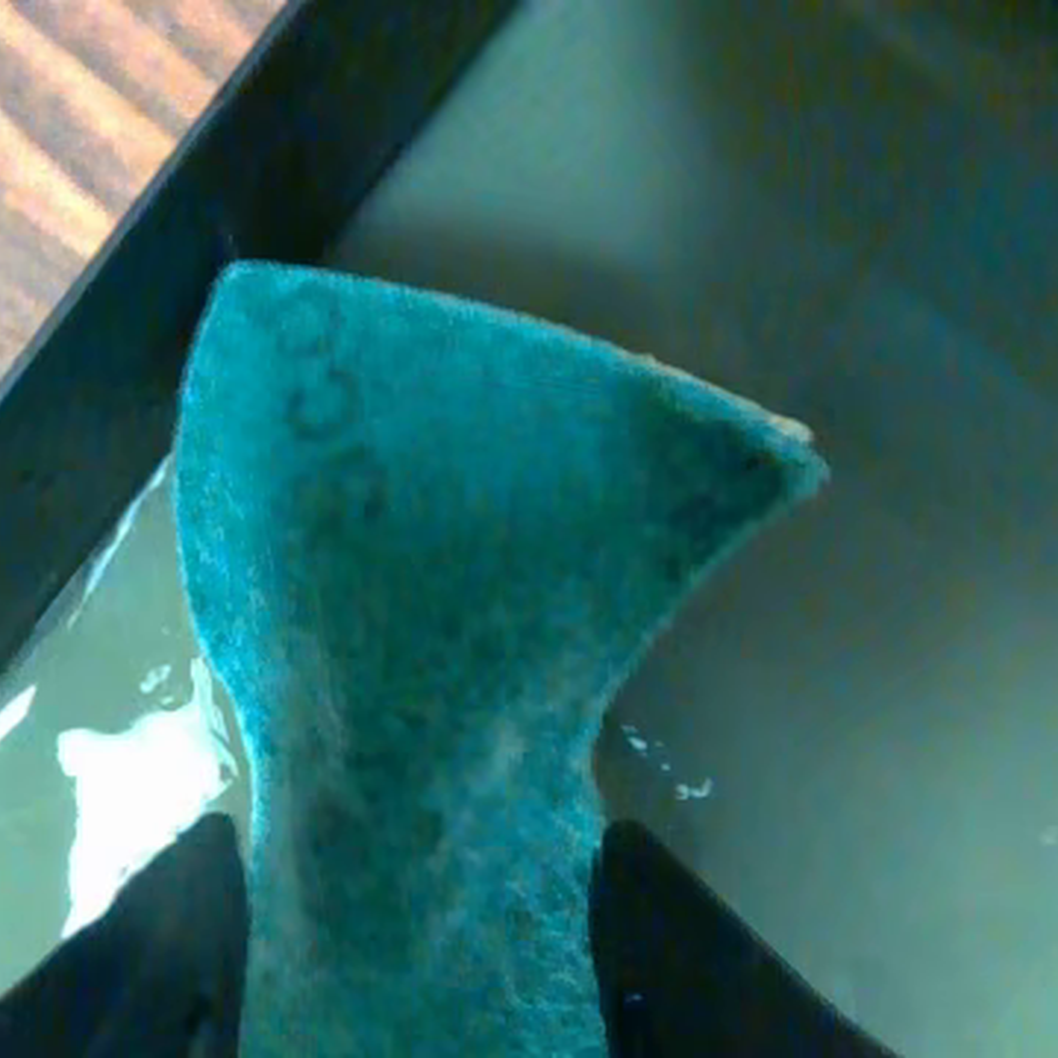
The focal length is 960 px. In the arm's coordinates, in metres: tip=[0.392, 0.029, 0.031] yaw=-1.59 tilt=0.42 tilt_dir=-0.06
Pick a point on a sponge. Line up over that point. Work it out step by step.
Sponge: at (442, 592)
Going straight down, the gripper lands at: (409, 868)
Error right in the picture ≈ 0.002 m
Error up in the picture ≈ 0.028 m
Picture right, in the arm's axes = (cos(yaw), sin(yaw)) = (cos(-1.59), sin(-1.59)) = (-0.019, -1.000)
Picture up, in the arm's axes = (-sin(yaw), cos(yaw)) = (1.000, -0.019)
Move = error right * picture right + error up * picture up = 0.002 * (-0.019, -1.000) + 0.028 * (1.000, -0.019) = (0.028, -0.003) m
Target = tip + move = (0.392, 0.029) + (0.028, -0.003) = (0.420, 0.026) m
Distance to move = sqrt(0.028^2 + (-0.003)^2) = 0.028 m
Lined up before moving (within 0.02 m)? 0.028 >= 0.02, so no
